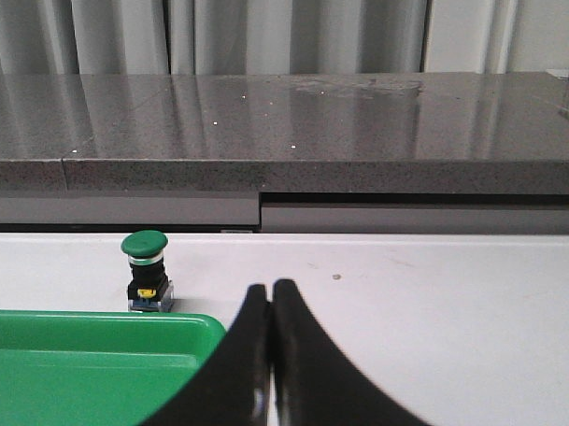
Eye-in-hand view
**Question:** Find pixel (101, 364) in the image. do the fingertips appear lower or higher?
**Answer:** Higher

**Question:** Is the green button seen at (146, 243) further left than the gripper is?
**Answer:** Yes

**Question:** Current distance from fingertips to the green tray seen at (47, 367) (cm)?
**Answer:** About 32.0 cm

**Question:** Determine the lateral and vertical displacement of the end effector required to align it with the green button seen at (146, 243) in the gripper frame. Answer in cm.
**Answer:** 10.8 cm left, 10.8 cm down

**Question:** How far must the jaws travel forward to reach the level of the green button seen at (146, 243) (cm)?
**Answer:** About 25.2 cm

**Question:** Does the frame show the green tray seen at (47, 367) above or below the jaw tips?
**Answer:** Below

